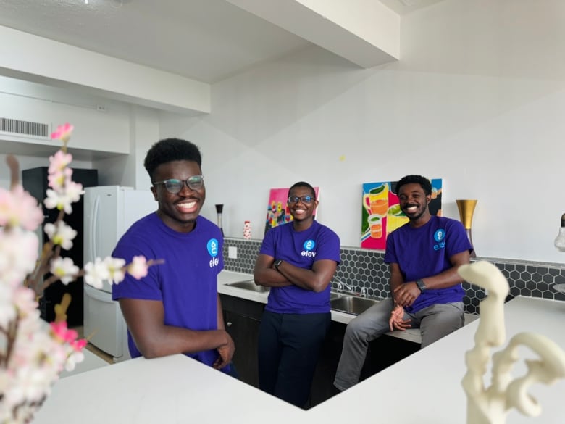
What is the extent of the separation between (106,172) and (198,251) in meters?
4.42

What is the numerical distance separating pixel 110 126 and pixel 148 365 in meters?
4.10

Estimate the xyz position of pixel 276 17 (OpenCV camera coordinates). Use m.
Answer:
(-0.03, -1.04, 2.16)

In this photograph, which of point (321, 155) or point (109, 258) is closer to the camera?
point (109, 258)

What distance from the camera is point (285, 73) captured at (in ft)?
11.3

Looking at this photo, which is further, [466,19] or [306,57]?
[306,57]

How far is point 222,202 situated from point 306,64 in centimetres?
155

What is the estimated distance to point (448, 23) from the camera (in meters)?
2.47

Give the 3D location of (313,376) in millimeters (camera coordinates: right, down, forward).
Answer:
(168, 895, 2199)

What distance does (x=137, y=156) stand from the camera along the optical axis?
15.4 feet

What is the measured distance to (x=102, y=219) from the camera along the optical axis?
4.09 meters

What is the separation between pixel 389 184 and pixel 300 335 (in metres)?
1.23

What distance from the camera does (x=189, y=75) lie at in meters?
3.93

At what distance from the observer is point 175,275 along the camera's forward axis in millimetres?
1307

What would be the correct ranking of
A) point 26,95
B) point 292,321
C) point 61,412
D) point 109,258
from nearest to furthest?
point 109,258 < point 61,412 < point 292,321 < point 26,95

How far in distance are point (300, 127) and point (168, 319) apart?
7.64 ft

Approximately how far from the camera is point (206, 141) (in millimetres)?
4238

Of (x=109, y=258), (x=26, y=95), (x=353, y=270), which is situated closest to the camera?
(x=109, y=258)

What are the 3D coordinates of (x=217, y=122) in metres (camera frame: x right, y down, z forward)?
(-0.66, -0.91, 4.11)

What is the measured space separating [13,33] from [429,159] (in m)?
3.03

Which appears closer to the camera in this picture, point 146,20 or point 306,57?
point 146,20

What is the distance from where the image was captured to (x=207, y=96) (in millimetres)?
4191

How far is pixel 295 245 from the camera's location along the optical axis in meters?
2.16
